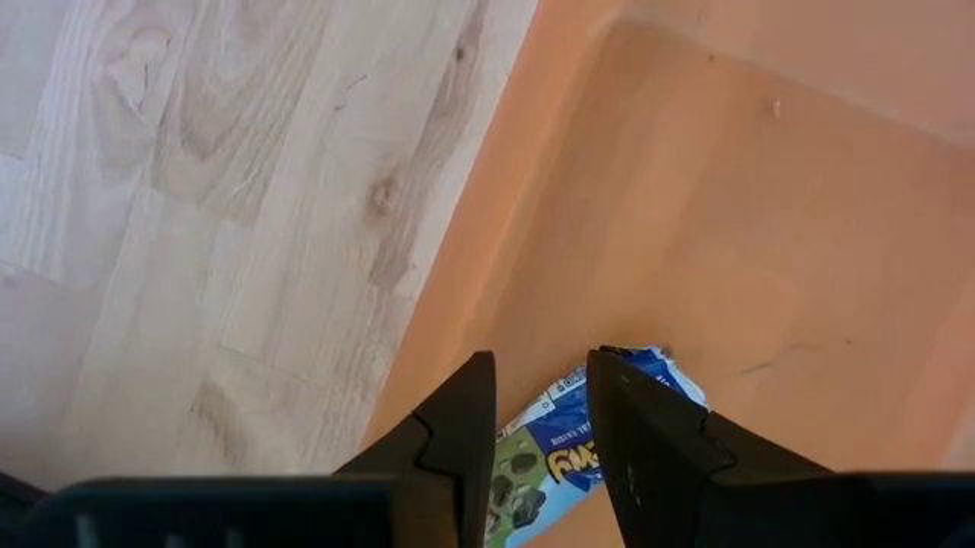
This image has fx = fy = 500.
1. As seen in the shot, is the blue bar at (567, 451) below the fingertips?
Yes
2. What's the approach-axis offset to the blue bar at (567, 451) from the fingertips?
Around 3.1 cm
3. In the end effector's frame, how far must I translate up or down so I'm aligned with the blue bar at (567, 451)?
Down: 4.9 cm
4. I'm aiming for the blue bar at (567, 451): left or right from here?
Right
